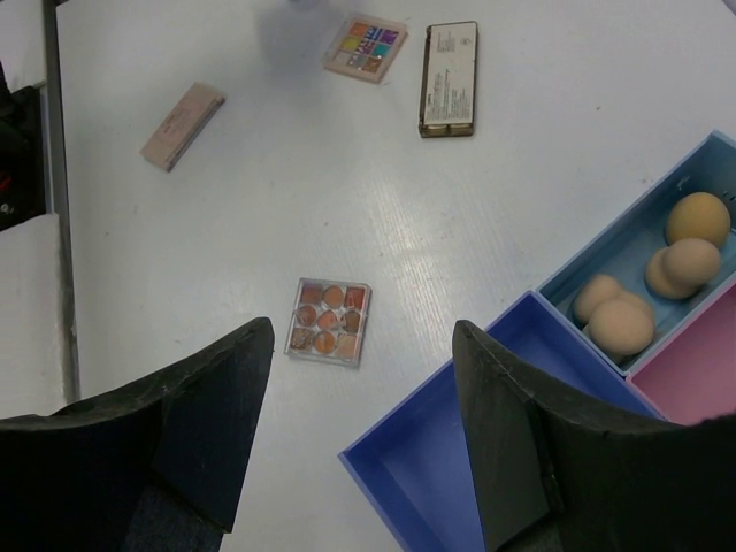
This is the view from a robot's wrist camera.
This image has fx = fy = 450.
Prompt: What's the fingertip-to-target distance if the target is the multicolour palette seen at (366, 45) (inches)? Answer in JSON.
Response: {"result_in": 16.8}

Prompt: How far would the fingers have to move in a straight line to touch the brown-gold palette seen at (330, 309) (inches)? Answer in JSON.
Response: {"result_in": 9.9}

